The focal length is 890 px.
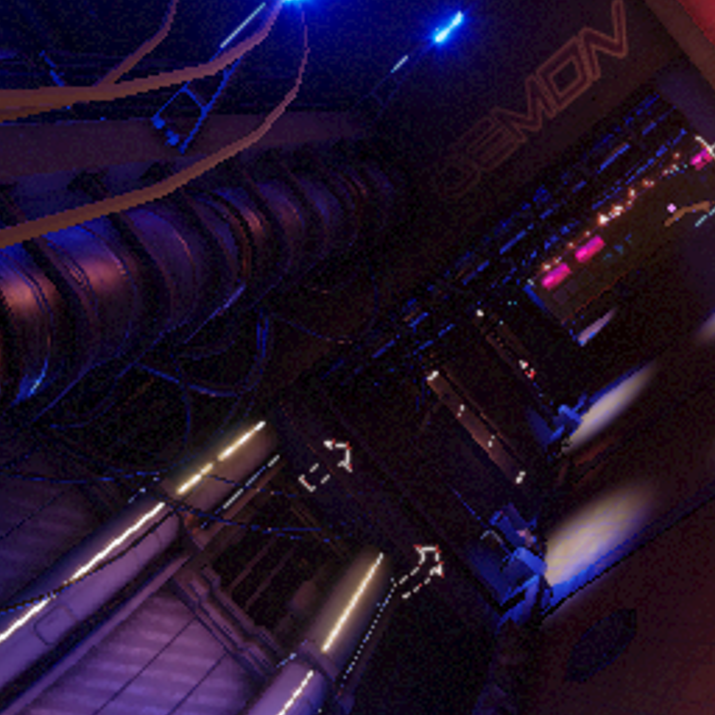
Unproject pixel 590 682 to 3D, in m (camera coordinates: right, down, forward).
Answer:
(5.20, 7.06, 19.27)

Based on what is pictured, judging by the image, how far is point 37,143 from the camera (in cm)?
1031

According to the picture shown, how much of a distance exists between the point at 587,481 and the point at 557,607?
7870mm

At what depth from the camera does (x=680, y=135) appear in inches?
920

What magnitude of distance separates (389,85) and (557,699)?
572 inches

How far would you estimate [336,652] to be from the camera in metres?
20.7

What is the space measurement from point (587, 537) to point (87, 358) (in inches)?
795

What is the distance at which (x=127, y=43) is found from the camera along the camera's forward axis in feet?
76.1

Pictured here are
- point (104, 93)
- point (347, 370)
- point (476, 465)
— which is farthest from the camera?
point (476, 465)

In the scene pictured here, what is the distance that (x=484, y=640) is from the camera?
80.0 ft

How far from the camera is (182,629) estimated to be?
64.5 feet

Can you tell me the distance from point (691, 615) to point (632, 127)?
1243cm

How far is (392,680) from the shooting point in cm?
2337

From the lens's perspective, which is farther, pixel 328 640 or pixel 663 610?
pixel 328 640

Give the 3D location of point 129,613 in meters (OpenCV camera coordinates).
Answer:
(-4.13, 4.86, 18.65)

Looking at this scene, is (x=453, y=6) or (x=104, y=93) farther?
(x=453, y=6)

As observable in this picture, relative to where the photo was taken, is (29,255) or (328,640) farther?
(328,640)

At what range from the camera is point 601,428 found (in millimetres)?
35324

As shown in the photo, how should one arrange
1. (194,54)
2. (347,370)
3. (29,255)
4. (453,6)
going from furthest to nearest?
(347,370) > (194,54) > (453,6) > (29,255)

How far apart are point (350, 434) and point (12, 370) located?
17.6 metres

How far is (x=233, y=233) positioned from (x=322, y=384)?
14.3 m

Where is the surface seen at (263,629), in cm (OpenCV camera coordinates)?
(-179, 586, 2050)

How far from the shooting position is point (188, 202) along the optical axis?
40.2 ft
